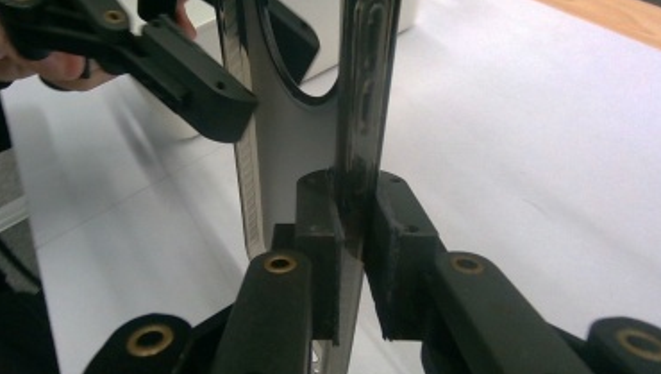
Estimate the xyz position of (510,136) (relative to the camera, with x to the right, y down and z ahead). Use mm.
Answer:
(134, -37, 295)

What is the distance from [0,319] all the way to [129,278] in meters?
0.14

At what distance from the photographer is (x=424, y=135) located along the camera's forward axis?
30.4 centimetres

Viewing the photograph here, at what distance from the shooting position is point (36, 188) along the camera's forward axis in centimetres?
30.7

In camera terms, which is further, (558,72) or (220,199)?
(558,72)

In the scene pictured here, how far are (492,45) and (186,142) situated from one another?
0.29 metres

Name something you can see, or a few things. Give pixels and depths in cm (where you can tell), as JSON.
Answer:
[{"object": "round cutout", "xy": [315, 68]}, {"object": "glossy dark slab", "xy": [370, 77], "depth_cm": 7.4}]

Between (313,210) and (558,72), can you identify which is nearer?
(313,210)

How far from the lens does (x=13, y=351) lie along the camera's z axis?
25.6 centimetres

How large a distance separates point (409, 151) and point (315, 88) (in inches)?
4.23

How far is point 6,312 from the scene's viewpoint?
30.2 cm

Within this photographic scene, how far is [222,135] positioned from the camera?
4.51 inches

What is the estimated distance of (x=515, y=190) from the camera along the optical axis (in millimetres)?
267

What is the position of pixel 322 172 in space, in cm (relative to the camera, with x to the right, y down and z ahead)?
(-0.2, -0.4, 10.3)

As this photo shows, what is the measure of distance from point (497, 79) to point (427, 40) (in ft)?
0.26

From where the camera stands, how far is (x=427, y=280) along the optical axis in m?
0.07

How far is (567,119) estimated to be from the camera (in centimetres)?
30.0

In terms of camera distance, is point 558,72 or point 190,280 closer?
point 190,280
